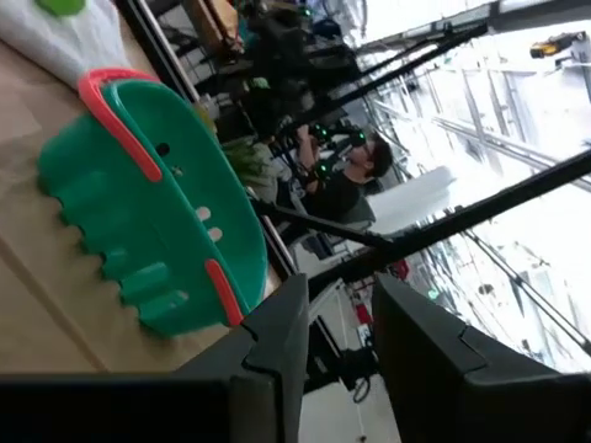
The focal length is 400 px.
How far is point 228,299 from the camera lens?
0.299 meters

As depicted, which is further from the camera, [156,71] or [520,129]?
[520,129]

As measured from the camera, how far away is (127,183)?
11.08 inches

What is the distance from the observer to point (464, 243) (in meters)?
4.371

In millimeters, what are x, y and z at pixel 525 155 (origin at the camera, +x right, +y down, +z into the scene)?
(2231, -640, 3774)

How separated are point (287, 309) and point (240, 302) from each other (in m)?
0.232

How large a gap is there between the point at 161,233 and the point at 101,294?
0.244 feet

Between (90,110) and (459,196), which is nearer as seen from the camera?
(90,110)

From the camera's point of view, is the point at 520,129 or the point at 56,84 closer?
the point at 56,84

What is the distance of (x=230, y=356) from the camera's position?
0.206 feet

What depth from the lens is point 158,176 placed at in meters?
0.271

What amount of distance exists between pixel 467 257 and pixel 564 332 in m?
1.166

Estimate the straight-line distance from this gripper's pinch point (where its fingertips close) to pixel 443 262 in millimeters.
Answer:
4662

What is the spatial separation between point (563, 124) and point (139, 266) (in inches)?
156.98

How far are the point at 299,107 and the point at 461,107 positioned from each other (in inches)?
168.56

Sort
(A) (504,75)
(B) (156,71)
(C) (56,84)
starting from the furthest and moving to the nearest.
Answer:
(A) (504,75), (B) (156,71), (C) (56,84)

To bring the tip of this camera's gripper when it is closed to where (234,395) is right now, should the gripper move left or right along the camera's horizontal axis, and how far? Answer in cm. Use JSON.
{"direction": "left", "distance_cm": 2.0}

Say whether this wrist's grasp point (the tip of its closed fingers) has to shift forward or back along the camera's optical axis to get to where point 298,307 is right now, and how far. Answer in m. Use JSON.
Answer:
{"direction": "back", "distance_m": 0.026}

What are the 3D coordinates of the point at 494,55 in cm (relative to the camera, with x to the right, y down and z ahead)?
(194.4, -161.7, 381.0)

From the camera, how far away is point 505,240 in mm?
4252

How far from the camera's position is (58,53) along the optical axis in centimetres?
37.0

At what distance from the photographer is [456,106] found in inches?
171.82

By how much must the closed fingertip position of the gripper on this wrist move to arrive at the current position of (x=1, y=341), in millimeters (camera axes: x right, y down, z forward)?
(-175, 46, 113)

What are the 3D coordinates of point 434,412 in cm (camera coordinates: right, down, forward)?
(2.3, 3.2, 6.6)

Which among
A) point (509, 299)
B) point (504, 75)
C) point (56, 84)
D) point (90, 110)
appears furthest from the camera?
point (509, 299)

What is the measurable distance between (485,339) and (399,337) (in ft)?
0.058

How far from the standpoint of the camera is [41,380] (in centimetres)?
3.5
